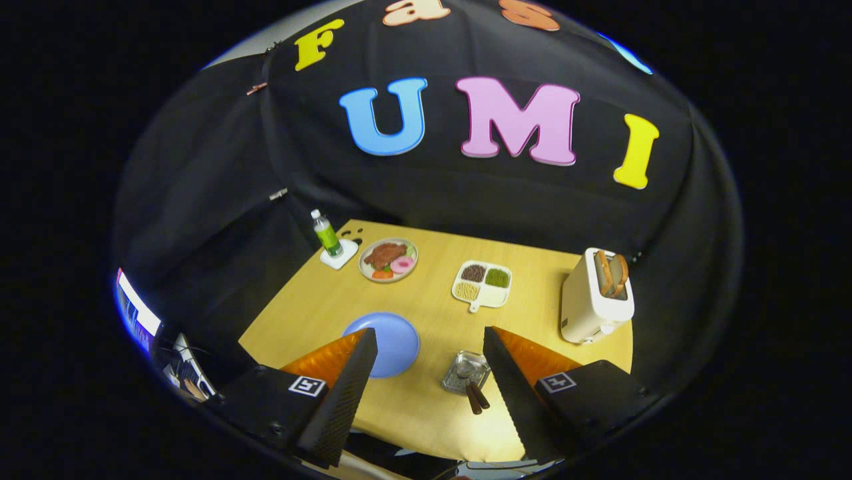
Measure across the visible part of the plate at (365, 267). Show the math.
Actual size ~ 20.1 cm
Edges: (360, 270), (416, 251)
Size in pixels = sqrt((416 - 360)**2 + (270 - 251)**2) = 59 px
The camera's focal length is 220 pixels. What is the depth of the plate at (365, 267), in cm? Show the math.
Distance = focal length * actual size / size in pixels = 220 * 20.1 / 59 = 74.9 cm
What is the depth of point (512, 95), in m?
0.405
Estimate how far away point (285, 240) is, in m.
0.959
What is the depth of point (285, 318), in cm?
53.6
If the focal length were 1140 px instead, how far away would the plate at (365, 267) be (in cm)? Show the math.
Distance = focal length * actual size / size in pixels = 1140 * 20.1 / 59 = 388.4 cm
